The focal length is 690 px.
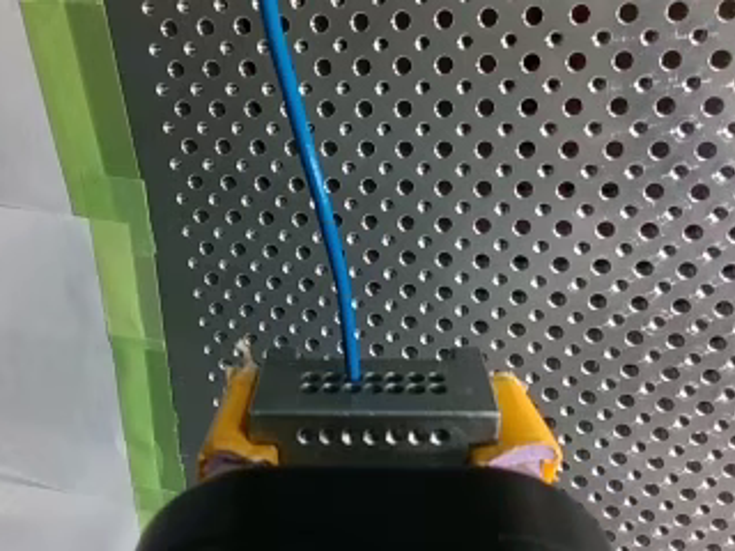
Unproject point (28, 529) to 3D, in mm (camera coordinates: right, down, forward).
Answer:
(-285, 214, 577)

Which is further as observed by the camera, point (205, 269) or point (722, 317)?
point (205, 269)

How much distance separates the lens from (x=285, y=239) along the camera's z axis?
394mm

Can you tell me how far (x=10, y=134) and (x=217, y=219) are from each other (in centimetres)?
13.3

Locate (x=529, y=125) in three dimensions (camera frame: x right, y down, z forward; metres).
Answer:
(0.078, -0.072, 0.336)

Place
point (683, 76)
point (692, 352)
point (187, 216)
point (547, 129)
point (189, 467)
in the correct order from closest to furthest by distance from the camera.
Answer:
point (683, 76)
point (547, 129)
point (692, 352)
point (187, 216)
point (189, 467)

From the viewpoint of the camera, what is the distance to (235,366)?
436mm

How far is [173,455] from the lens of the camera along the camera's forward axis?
486 millimetres

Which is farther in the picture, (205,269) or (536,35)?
(205,269)

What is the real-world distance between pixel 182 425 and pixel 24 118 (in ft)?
0.716

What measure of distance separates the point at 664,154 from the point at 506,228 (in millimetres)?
81

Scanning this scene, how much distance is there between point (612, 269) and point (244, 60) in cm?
21.6

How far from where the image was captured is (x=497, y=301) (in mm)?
379

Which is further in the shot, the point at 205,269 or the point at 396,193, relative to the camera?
the point at 205,269

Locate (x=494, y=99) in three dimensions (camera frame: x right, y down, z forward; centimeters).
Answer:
(6.1, -8.4, 33.5)

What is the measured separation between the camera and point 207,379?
1.474ft

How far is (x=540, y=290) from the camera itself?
37.0 centimetres

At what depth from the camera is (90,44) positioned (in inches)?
14.62

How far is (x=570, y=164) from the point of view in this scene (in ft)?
1.113

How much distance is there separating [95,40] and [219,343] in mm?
186

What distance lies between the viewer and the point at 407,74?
0.339 m

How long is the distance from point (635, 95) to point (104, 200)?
0.966 ft

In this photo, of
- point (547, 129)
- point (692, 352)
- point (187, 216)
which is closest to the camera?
point (547, 129)
